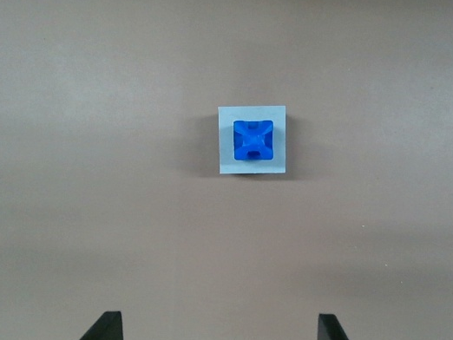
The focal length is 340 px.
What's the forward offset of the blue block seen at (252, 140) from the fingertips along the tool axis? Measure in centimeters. 29 centimeters along the approach axis.
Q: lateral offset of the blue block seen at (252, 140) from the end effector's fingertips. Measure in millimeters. Probably 15 millimeters right.
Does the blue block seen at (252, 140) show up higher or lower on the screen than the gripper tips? In the camera image, the blue block seen at (252, 140) appears higher than the gripper tips.
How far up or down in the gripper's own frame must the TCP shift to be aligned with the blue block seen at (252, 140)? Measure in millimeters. You'd move 92 millimeters up.
